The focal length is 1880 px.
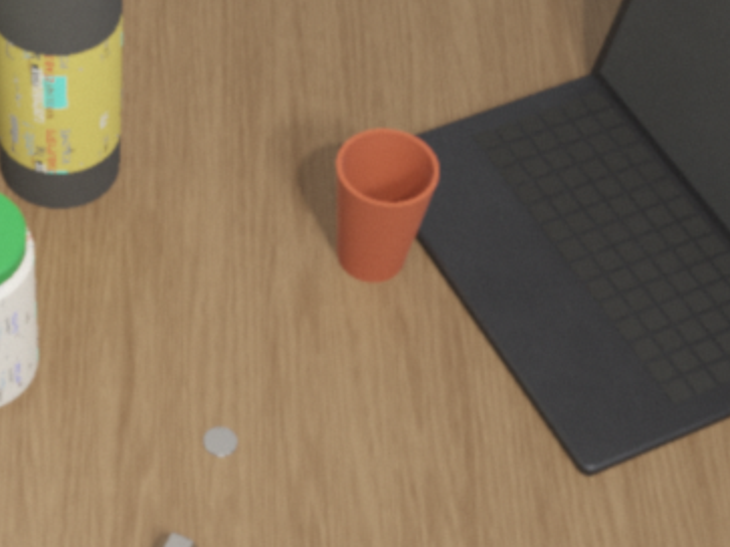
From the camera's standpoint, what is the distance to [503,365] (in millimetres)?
1298

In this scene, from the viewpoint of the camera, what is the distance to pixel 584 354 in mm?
1299

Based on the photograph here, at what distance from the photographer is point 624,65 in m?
1.43

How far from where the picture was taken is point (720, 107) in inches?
53.09

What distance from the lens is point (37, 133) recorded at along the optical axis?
127.8cm

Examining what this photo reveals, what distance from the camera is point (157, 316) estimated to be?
129.2 centimetres

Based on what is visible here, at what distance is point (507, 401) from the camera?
1282 mm

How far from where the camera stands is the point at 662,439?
1.26m

